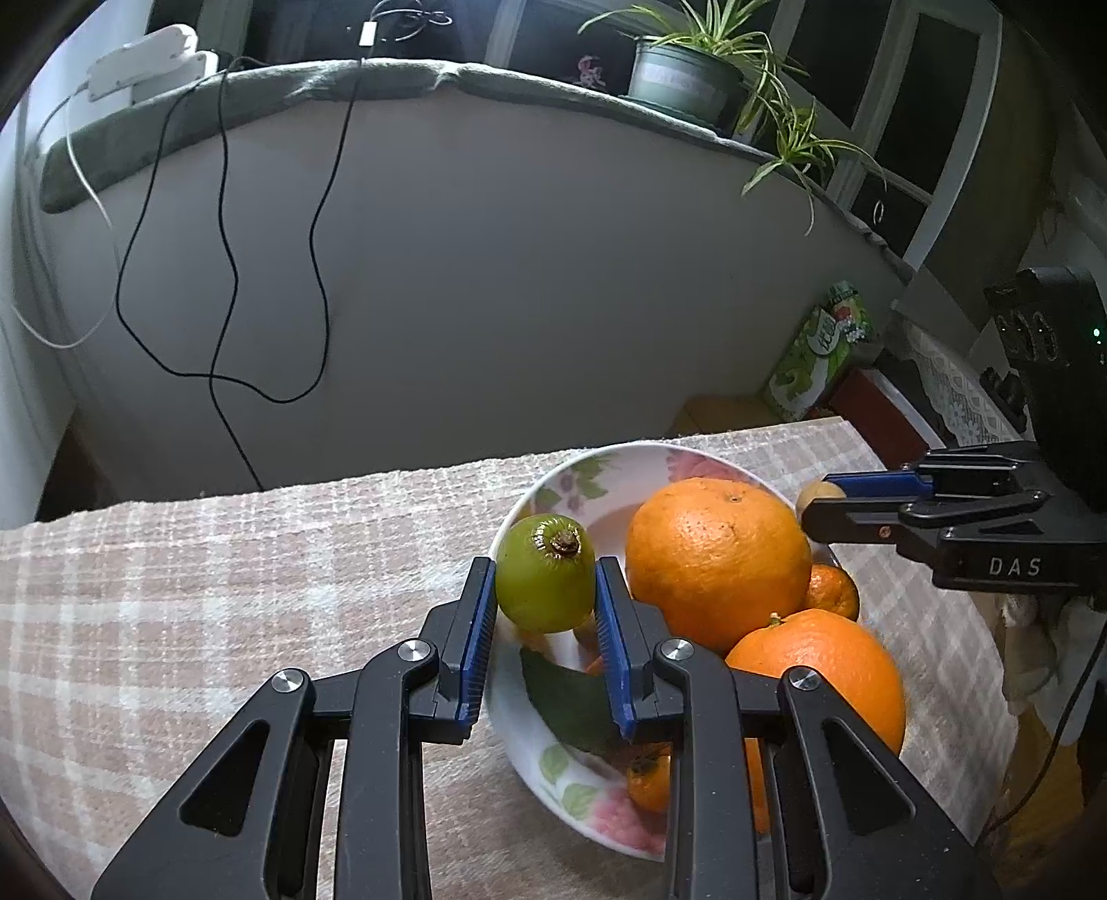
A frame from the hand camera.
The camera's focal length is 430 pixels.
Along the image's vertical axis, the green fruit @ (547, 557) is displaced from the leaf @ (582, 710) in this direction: up.
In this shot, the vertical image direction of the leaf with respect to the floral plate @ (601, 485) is down.
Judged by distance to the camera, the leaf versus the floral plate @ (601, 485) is closer.
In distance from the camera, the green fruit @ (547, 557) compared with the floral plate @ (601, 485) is closer.
